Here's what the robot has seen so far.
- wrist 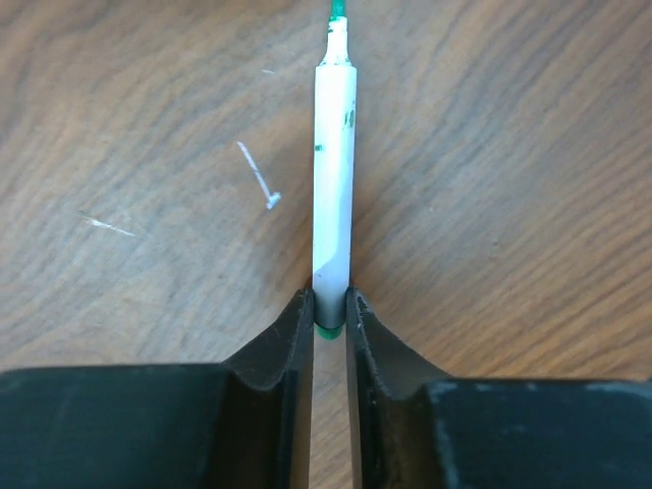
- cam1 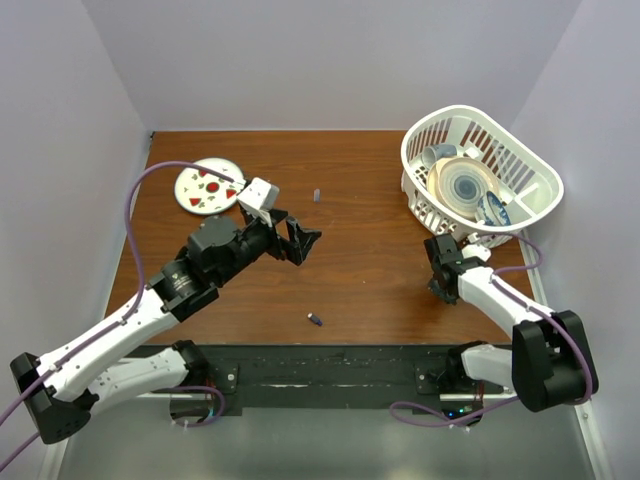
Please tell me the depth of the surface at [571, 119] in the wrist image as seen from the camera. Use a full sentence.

Looking through the camera, the surface at [571, 119] in the wrist image is about 13.3 cm away.

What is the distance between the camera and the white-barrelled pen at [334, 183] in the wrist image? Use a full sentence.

The distance between the lens and the white-barrelled pen at [334, 183] in the wrist image is 12.5 cm.

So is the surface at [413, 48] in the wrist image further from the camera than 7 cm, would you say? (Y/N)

Y

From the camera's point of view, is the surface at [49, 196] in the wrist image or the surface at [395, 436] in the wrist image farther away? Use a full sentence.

Of the two, the surface at [395, 436] in the wrist image and the surface at [49, 196] in the wrist image, the farther is the surface at [49, 196] in the wrist image.

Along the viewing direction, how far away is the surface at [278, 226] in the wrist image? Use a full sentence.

Looking through the camera, the surface at [278, 226] in the wrist image is about 14.3 cm away.

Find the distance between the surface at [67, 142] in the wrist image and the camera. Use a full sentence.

The surface at [67, 142] in the wrist image sits 13.1 cm from the camera.

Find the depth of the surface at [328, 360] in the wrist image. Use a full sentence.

The estimated depth of the surface at [328, 360] in the wrist image from the camera is 16.2 cm.

